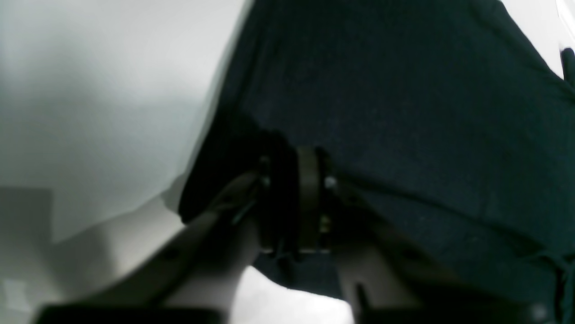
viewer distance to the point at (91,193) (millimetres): 111
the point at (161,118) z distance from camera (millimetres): 122
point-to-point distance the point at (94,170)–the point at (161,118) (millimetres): 38
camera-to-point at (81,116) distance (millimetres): 108
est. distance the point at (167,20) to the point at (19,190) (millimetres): 101
